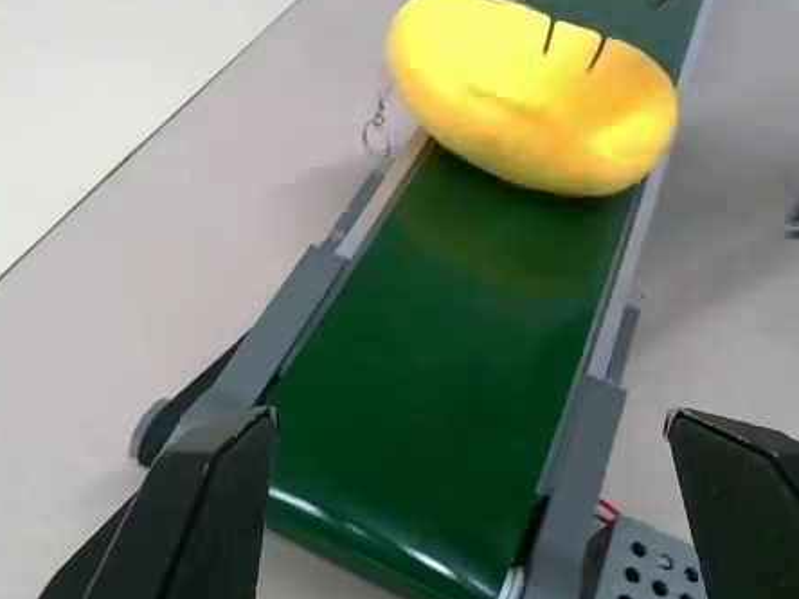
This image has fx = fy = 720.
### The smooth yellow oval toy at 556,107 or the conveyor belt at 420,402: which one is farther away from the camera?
smooth yellow oval toy

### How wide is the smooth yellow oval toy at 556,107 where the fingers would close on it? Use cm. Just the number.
5.8

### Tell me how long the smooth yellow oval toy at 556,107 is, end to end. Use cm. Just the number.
10.7

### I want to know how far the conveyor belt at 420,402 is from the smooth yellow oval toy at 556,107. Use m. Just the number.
0.116

